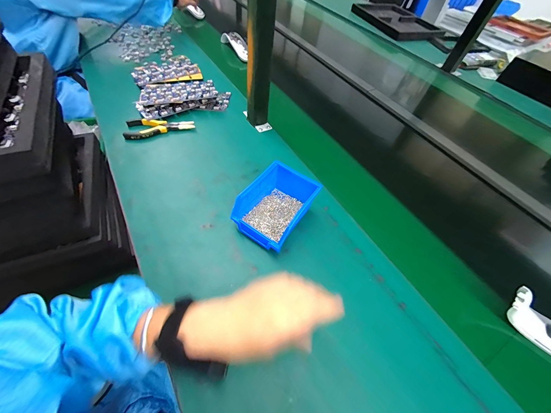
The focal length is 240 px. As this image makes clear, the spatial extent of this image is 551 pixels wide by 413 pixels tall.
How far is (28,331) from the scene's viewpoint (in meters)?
0.23

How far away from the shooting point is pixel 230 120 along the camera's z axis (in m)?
0.64

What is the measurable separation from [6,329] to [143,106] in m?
0.53

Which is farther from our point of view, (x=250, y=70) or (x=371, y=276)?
(x=250, y=70)

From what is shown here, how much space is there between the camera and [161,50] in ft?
2.69

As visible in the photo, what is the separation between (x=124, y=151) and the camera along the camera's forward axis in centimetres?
54.0

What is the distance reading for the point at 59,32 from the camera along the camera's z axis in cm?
70.8

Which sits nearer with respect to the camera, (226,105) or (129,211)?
(129,211)

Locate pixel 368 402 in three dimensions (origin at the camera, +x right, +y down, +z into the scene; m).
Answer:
(0.123, 0.262, 0.318)

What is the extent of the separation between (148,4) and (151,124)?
1.737 feet

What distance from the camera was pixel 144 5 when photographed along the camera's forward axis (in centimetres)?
78.7

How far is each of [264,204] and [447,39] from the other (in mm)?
1250

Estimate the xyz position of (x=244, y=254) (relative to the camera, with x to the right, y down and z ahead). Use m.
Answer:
(-0.056, 0.085, 0.424)

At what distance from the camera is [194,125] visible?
61.1 centimetres

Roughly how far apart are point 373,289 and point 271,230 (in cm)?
20.1

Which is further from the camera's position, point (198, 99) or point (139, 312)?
point (198, 99)

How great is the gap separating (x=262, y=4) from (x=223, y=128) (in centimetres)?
26.9

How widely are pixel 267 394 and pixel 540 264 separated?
1.66m

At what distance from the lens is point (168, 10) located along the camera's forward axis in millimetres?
867

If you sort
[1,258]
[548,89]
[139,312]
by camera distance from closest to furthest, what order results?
[139,312], [1,258], [548,89]

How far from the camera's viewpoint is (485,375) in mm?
344

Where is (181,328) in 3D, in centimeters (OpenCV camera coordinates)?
(-9.7, 12.6, 24.5)

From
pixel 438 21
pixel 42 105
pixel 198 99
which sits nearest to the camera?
pixel 42 105
